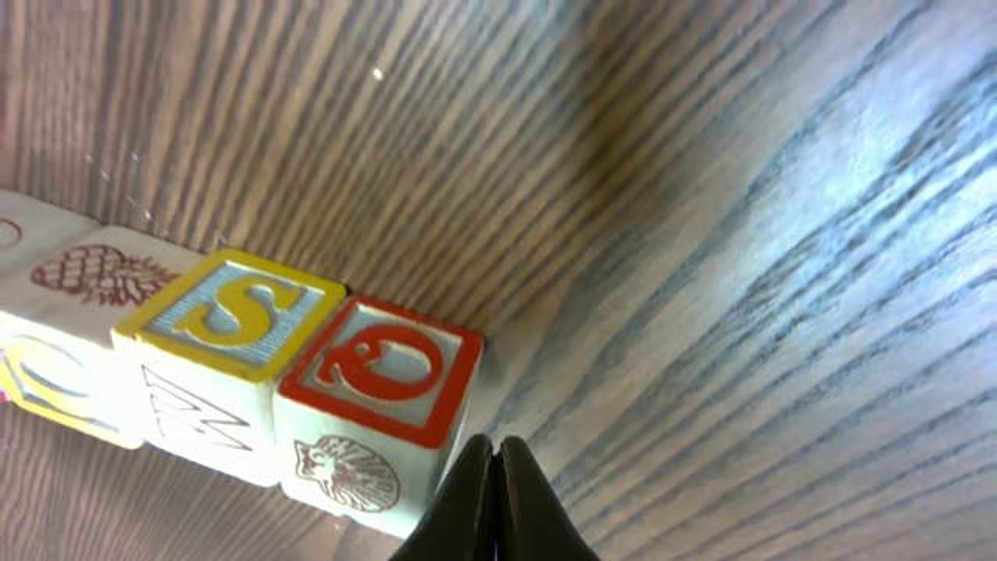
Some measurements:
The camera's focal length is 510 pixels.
> When the pale block at pixel (209,343) is pulled away from the small cube at pixel (371,391), which side of the pale block at pixel (209,343) goes first, left or right?
left
> Is the pale block at pixel (209,343) in the direction the gripper goes when it moves right in the camera image?
no
